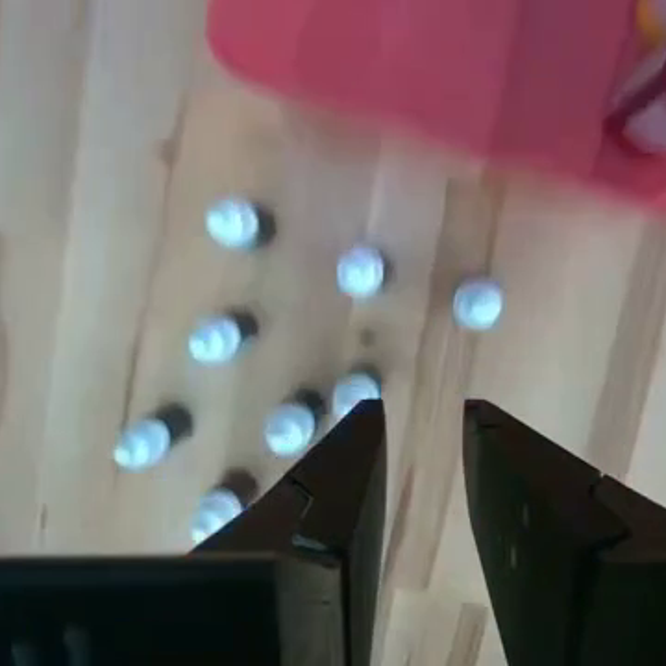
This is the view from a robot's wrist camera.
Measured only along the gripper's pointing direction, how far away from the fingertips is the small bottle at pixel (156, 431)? 4.7 in.
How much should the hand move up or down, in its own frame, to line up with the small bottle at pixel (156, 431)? Down: 2.8 in.
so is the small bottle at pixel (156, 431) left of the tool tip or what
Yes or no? Yes.
